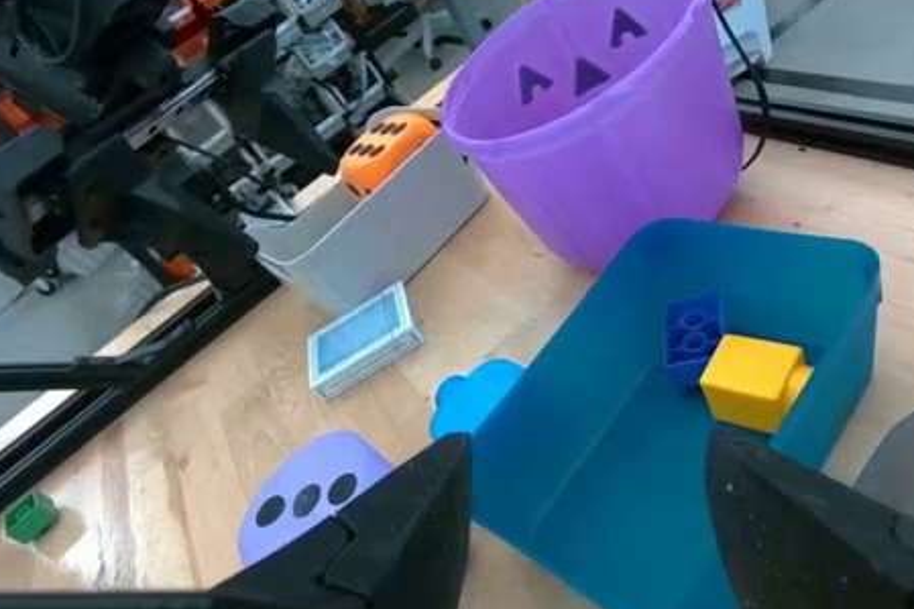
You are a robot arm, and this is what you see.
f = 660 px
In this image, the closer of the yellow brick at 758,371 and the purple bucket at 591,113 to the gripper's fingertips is the yellow brick.
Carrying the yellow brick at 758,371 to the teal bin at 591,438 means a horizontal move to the left in the frame.
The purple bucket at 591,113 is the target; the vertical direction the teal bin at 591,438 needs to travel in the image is up.
